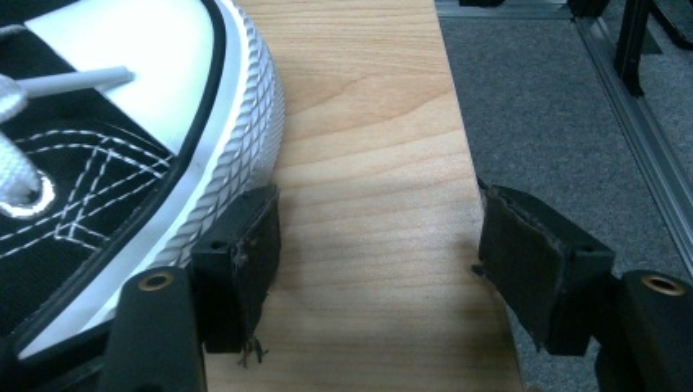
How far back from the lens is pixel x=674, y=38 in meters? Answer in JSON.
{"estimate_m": 1.050}
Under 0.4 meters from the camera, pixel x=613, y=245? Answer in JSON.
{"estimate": false}
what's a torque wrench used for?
it's used to tighten bolts or nuts to a set torque.
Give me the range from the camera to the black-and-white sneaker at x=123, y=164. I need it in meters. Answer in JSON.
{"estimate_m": 0.085}
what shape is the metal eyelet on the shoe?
it's a round ring.
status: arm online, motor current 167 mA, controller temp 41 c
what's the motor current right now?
167 mA
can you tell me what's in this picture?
a black and white sneaker with white laces sits on a light wooden surface, with two dark gripper fingers in front and grey carpet off to the right.
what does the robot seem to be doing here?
it seems to be reaching in to grip or move a shoe on a wooden surface.
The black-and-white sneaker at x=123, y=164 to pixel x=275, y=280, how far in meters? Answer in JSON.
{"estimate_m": 0.050}
